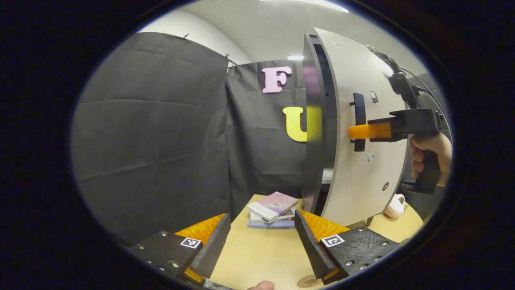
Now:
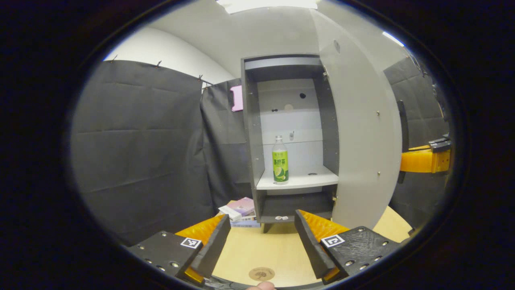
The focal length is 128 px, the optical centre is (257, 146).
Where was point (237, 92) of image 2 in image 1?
[269, 74]
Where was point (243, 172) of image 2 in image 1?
[271, 161]
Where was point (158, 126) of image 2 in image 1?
[176, 99]
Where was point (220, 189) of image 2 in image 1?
[241, 180]
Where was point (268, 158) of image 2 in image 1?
hidden
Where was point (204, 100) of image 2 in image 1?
[230, 78]
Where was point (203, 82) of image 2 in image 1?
[229, 61]
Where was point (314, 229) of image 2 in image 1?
on the gripper
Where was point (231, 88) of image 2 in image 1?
[263, 69]
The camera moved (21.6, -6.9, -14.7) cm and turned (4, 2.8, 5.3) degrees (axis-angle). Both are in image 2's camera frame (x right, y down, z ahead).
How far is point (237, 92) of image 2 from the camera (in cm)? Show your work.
Same point in image 1: (269, 74)
Lens distortion: too large to triangulate
Estimated depth ~ 128.4 cm
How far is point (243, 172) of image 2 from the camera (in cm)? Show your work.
Same point in image 1: (271, 161)
Lens distortion: small
With the camera's turn undone = (271, 161) rotated by (-4, -2.8, -5.3) degrees = (267, 169)
Parallax in x = 267 - 243 = 24 px
Pixels from centre = 267 - 257 = 10 px
Depth = (focal length * move right - pixels from centre * move ahead) / parallax = (128 * 21.6 - 10 * (-14.7)) / 24 = (2764.8 - (-147)) / 24 = 2911.8 / 24 = 121.3 cm
